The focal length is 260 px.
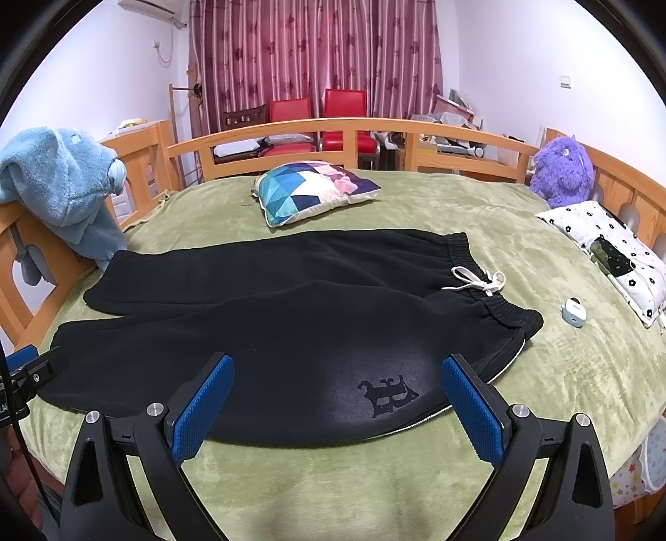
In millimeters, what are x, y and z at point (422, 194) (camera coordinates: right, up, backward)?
(301, 318, -847)

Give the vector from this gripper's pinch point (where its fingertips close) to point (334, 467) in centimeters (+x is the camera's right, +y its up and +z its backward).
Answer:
(-0.5, -15.9, -9.2)

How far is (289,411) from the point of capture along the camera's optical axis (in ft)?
0.882

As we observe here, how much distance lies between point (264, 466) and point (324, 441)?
7.3cm

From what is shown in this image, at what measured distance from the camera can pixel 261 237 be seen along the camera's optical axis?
2.021 feet

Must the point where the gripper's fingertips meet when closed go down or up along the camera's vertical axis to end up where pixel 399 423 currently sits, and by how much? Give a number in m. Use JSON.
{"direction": "down", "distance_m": 0.117}

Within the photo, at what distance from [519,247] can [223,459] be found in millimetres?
779

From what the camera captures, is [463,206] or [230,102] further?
[230,102]

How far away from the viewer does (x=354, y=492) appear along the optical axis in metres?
0.198

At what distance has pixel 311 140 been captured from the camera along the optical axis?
1.704m

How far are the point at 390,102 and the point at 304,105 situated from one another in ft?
2.604

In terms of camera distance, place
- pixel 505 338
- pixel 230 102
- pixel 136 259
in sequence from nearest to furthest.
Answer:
pixel 505 338, pixel 136 259, pixel 230 102

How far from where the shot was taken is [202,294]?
0.446 meters

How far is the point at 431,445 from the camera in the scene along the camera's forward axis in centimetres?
23.5

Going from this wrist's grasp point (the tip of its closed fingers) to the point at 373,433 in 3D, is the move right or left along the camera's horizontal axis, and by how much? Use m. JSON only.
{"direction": "right", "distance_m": 0.037}

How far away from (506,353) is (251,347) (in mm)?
346

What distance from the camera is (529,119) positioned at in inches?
41.50

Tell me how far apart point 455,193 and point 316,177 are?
0.540m

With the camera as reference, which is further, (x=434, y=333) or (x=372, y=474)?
(x=434, y=333)

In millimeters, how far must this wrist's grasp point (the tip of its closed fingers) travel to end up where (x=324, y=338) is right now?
214

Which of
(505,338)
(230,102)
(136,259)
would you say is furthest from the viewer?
(230,102)

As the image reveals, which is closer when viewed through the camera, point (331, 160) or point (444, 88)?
point (331, 160)

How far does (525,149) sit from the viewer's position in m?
0.930

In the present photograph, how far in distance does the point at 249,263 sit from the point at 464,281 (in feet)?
1.403

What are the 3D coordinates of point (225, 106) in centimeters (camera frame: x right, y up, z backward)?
(-104.1, 162.9, -179.6)

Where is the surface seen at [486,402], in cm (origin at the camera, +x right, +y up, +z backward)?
(5.2, -4.1, -7.2)

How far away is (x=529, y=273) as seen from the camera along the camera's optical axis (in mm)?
479
